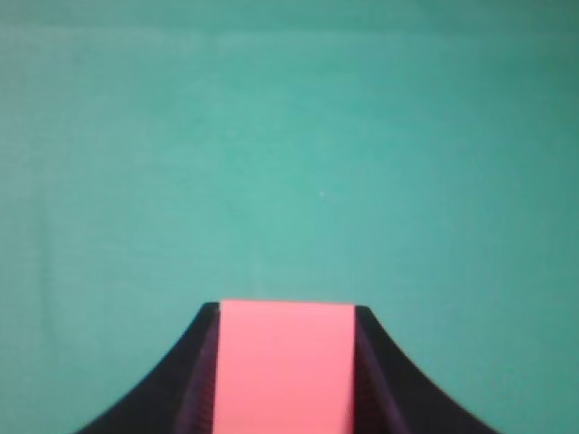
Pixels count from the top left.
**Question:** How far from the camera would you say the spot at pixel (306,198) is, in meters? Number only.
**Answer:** 0.280

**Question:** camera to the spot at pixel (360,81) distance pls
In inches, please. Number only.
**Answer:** 11.6

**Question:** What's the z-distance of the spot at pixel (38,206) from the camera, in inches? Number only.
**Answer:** 11.4

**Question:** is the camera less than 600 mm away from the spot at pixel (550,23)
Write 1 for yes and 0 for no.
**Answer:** 1

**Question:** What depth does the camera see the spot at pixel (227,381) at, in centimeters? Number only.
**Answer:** 9.5

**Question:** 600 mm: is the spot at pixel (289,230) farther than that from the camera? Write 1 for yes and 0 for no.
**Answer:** 0

